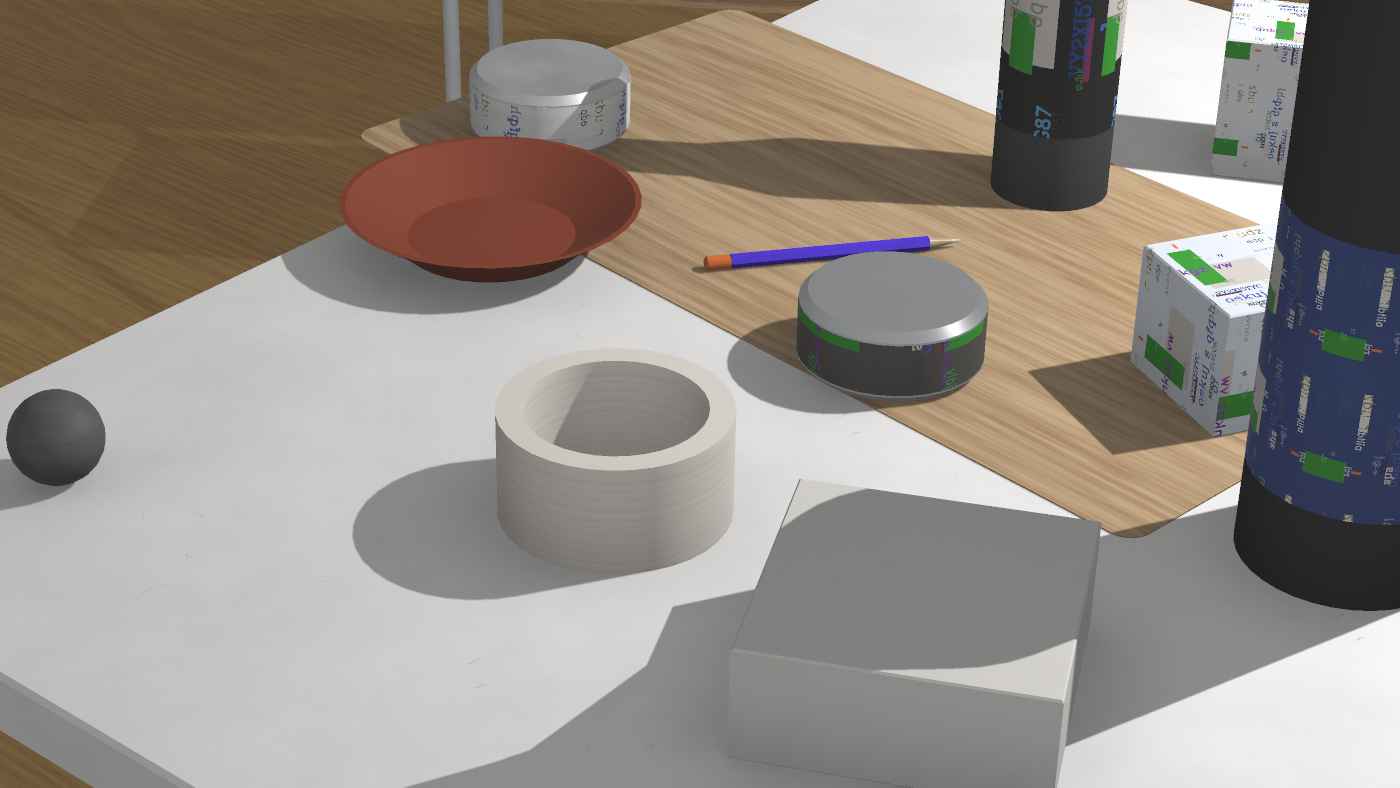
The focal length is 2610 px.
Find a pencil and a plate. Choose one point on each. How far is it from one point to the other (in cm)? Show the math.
Pencil: at (821, 252), depth ≈ 126.5 cm
Plate: at (490, 206), depth ≈ 130.5 cm
Gap across the image ≈ 16.5 cm
Depth gap = 130.5 - 126.5 = 4.0 cm
Total distance = sqrt(gap across the image^2 + depth gap^2) = sqrt(16.5^2 + 4.0^2) = 17.0 cm
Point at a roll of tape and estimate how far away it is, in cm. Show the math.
Position in the image: (615, 492)
Edges: (496, 461), (734, 461)
Size in pixels = 734 - 496 = 238 px
Real size ≈ 9.5 cm
Distance from the camera = focal length * real size / size in pixels = 2610 * 9.5 / 238 = 104.2 cm
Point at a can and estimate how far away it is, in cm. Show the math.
Position in the image: (891, 326)
Edges: (797, 321), (985, 331)
Size in pixels = sqrt((985 - 797)^2 + (331 - 321)^2) = 188 px
Real size ≈ 8.3 cm
Distance from the camera = focal length * real size / size in pixels = 2610 * 8.3 / 188 = 115.2 cm
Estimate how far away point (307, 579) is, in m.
1.026
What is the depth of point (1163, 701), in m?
0.966
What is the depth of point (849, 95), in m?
1.442
